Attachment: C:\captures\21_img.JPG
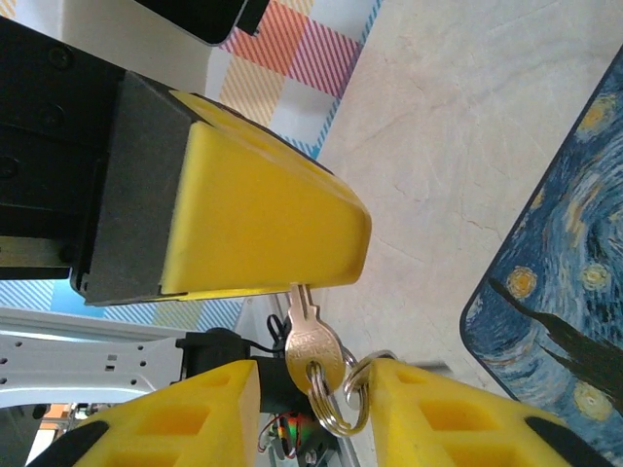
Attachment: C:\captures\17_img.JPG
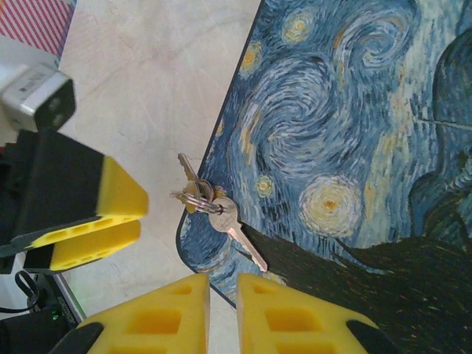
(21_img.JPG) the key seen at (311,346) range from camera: 89 millimeters
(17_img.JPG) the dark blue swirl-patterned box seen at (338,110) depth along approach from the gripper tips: 47 millimeters
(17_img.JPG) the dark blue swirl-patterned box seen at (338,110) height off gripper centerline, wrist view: up 43 millimeters
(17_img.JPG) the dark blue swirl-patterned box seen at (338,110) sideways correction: right 44 millimeters
